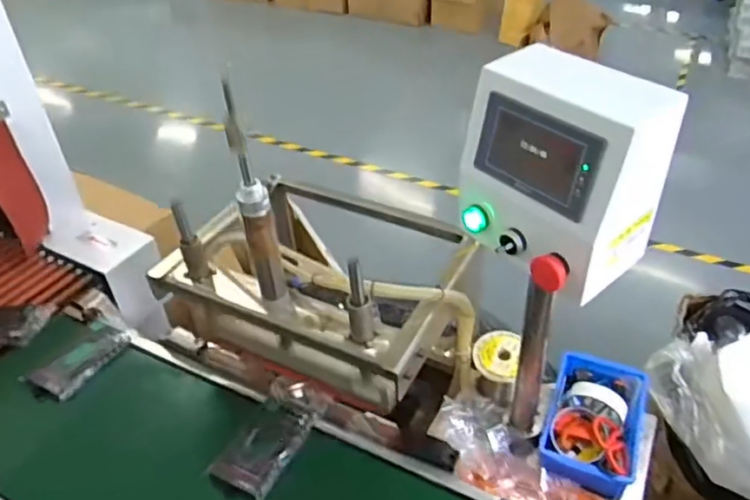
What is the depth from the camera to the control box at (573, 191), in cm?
64.2
